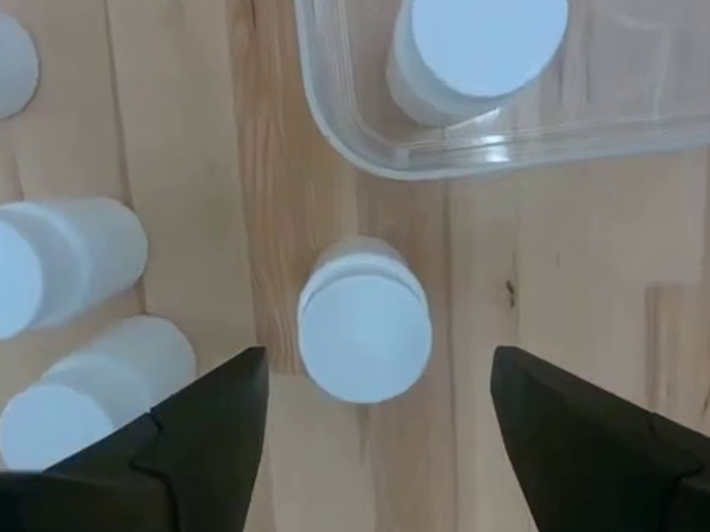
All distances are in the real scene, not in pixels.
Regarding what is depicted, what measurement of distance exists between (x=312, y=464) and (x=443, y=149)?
0.139 meters

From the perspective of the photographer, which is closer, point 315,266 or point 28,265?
point 28,265

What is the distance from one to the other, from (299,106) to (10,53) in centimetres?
10.2

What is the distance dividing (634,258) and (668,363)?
46 mm

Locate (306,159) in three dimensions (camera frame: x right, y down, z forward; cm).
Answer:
(-1.9, -4.0, 20.2)

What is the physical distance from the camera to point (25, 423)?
0.144m

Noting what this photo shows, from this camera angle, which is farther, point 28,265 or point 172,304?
point 172,304

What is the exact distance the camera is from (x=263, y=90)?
0.649ft

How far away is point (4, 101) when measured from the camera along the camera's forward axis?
0.606ft

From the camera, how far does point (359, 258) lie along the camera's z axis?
0.150 metres

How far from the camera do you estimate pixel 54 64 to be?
19.5 cm

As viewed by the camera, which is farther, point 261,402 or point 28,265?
point 28,265

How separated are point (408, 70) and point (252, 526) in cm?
19.5

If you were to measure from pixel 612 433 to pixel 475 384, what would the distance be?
151mm

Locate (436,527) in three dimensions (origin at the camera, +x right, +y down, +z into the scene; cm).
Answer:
(3.5, 11.3, 22.7)

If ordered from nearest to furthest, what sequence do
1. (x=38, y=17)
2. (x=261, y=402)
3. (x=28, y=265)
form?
(x=261, y=402), (x=28, y=265), (x=38, y=17)

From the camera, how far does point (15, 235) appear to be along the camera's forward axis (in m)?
0.136

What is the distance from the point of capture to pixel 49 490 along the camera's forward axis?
37 mm

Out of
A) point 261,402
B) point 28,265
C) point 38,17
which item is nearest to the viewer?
point 261,402

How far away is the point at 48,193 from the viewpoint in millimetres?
203

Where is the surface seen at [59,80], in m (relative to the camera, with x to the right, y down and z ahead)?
(-0.112, -0.070, 0.196)

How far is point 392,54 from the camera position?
164 mm

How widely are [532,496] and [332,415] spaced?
13.7 centimetres
